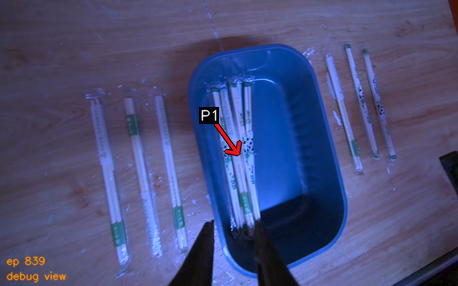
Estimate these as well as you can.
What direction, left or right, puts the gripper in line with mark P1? right
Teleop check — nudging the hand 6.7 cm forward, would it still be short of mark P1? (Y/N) Y
